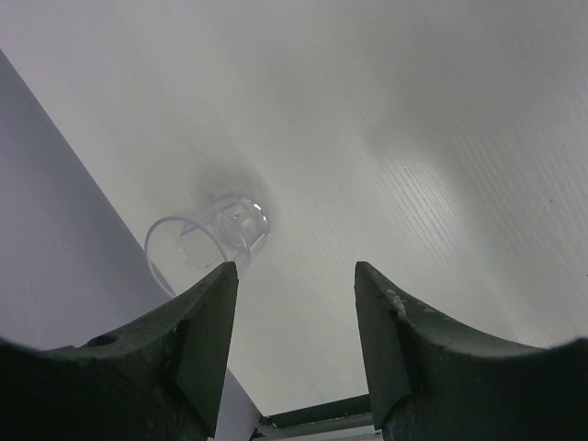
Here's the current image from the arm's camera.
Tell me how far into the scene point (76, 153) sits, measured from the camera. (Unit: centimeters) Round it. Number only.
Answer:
42
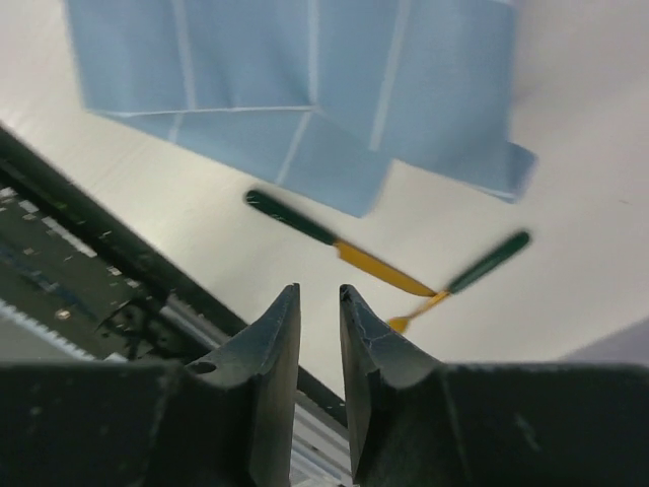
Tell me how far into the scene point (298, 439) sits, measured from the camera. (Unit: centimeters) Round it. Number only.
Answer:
50
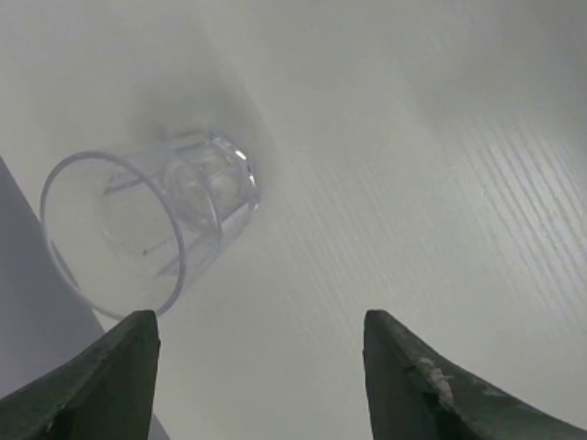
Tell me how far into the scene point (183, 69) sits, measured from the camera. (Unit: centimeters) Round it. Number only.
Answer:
33
